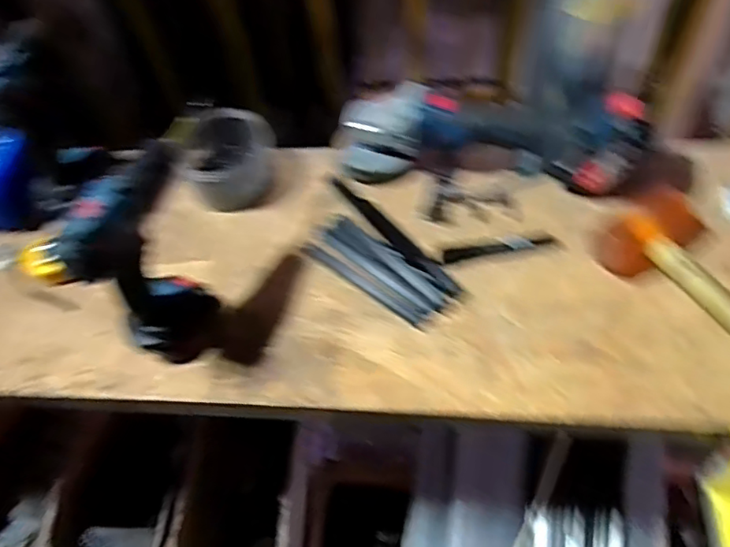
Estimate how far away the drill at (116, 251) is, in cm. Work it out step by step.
Edges: (80, 191), (217, 315)
Actual size across the line of sight ≈ 19.1 cm
Apparent size = √((217 − 80)² + (315 − 191)²) = 185 px
Focal length ≈ 600 px
Depth = focal length × actual size / apparent size = 600 × 19.1 / 185 = 61.9 cm
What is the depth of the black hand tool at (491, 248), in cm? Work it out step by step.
Edges: (441, 257), (555, 238)
Actual size across the line of sight ≈ 13.7 cm
Apparent size = √((555 − 441)² + (257 − 238)²) = 116 px
Depth = focal length × actual size / apparent size = 600 × 13.7 / 116 = 70.9 cm
